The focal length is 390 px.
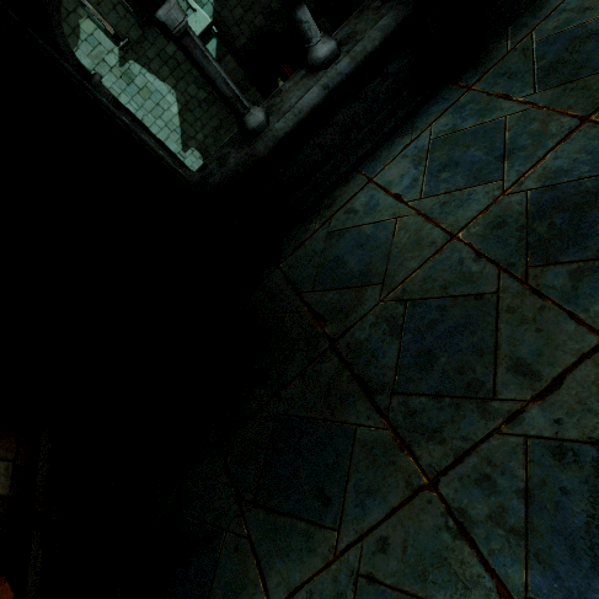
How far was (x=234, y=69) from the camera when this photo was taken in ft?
43.0

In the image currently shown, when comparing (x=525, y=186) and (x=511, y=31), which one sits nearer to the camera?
(x=525, y=186)

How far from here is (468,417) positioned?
8.05 ft

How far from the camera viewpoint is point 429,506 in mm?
2325

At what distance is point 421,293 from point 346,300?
0.71 m

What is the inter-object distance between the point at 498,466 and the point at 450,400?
489mm

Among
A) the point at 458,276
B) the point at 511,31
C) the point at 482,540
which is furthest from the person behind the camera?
the point at 511,31

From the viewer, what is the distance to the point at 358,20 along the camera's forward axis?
4.12 metres

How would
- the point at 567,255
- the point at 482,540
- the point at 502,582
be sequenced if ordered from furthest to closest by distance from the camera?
the point at 567,255
the point at 482,540
the point at 502,582

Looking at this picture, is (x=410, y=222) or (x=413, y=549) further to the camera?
(x=410, y=222)

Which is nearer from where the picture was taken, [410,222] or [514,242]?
[514,242]

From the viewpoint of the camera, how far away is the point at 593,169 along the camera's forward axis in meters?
2.82

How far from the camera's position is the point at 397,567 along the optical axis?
89.0 inches

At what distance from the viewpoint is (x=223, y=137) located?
14.7 metres

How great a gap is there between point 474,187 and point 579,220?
0.93 metres

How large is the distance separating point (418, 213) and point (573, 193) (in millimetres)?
1208

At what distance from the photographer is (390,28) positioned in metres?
3.82

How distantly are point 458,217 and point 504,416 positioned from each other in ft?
5.68

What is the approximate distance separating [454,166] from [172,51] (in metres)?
12.6

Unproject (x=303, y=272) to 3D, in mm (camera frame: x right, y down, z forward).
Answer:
(52, -275, 4115)

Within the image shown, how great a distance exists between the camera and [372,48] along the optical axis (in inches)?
152

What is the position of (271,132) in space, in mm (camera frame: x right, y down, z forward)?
(-266, -1653, 3977)

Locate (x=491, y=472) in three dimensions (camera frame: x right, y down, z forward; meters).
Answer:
(1.13, 1.02, 2.22)
